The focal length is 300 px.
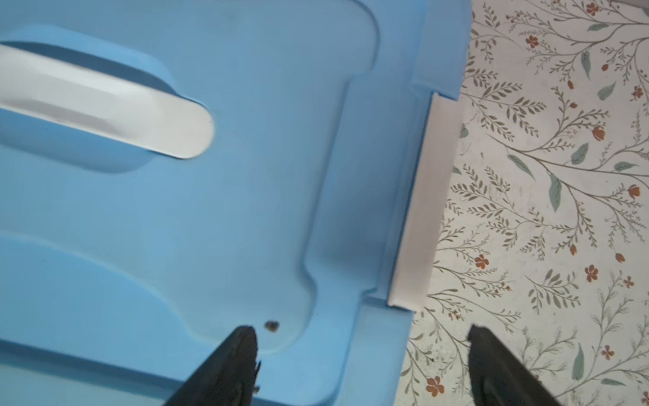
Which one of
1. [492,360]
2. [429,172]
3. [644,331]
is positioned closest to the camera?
[492,360]

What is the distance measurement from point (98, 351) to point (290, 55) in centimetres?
14.4

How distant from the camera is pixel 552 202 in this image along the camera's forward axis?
1.001 feet

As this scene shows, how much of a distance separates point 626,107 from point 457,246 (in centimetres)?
26.3

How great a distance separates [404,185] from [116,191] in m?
0.125

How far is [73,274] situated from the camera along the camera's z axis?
14.1 centimetres

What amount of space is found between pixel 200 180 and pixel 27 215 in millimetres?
68

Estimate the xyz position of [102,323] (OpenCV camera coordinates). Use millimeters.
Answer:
(-90, 45, 142)

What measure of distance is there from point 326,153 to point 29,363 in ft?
0.466

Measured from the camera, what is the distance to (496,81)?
31.0 cm

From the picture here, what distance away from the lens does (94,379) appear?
14.1cm

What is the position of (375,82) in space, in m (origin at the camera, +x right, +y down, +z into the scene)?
(0.025, -0.054, 0.136)

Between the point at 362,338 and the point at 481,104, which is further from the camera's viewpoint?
the point at 481,104

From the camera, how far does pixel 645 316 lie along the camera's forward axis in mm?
302

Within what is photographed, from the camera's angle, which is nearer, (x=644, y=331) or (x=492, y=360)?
(x=492, y=360)

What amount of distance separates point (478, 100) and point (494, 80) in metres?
0.031

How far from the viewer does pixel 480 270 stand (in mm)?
308

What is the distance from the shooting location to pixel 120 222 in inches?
5.50

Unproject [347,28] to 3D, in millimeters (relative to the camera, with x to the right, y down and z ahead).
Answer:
(12, -81, 140)

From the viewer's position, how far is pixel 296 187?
0.140 metres

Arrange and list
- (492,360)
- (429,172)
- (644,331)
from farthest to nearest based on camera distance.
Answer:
(644,331) → (429,172) → (492,360)

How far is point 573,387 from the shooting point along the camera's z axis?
0.304 metres
